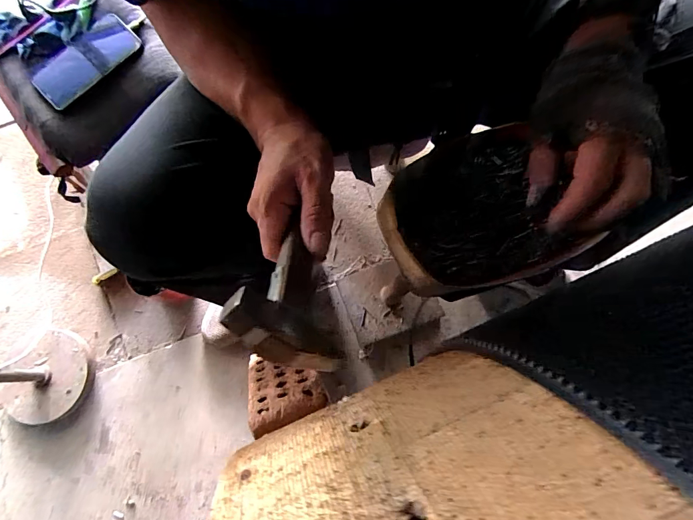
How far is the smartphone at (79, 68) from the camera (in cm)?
59.3
